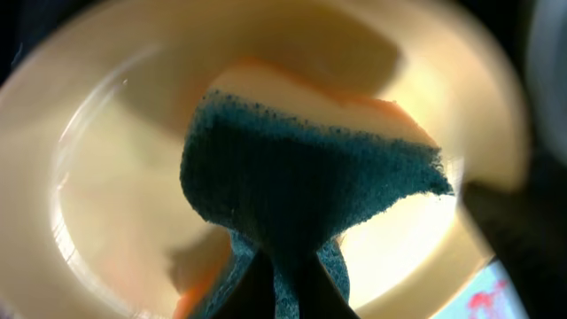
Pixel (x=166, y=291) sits 12.7 cm from the camera.
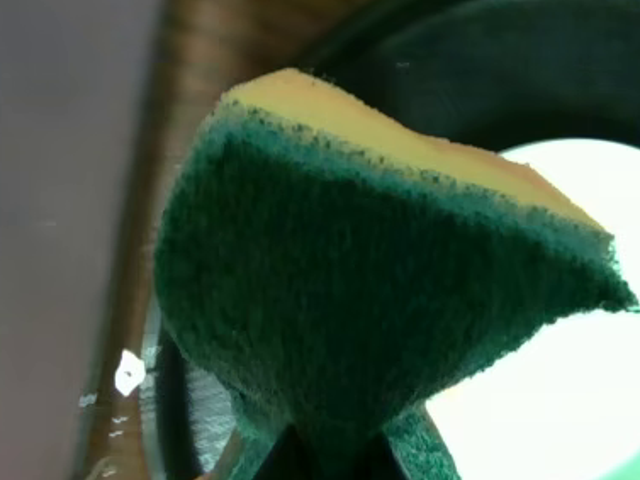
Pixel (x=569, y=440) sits 26.1 cm from the camera.
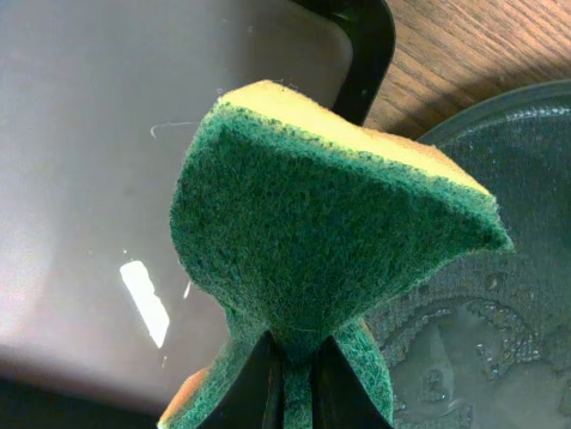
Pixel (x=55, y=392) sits 23.1 cm from the camera.
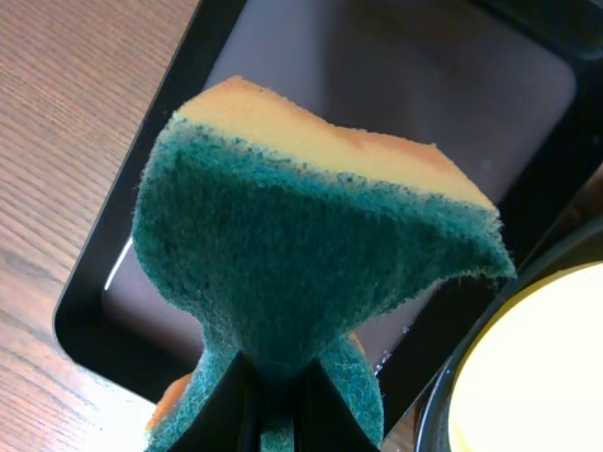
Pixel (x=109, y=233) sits 21.3 cm from the camera.
